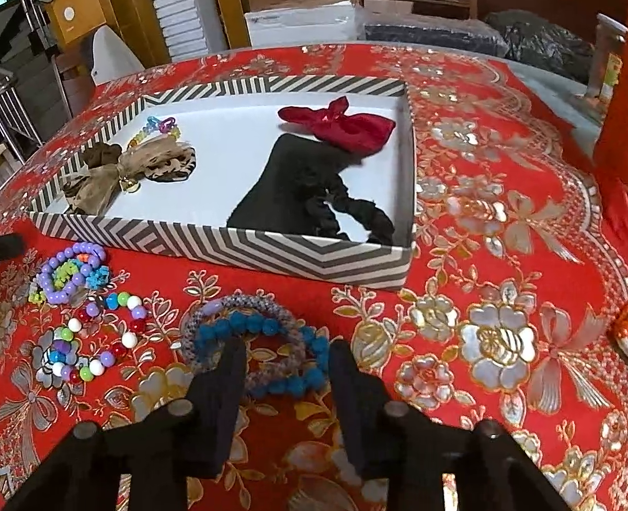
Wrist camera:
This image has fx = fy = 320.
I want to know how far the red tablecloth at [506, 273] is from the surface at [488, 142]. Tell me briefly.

Looks like 15.9 centimeters.

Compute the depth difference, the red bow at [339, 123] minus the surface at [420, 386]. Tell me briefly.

It's 10.7 centimeters deeper.

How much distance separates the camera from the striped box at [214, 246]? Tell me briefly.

Maybe 17.4 centimeters.

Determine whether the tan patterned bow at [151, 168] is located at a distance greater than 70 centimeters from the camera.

No

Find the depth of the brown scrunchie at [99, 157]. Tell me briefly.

Approximately 25.8 centimeters.

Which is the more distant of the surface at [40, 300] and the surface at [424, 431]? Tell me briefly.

The more distant is the surface at [40, 300].

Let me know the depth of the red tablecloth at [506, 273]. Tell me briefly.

Estimated at 17.3 centimeters.

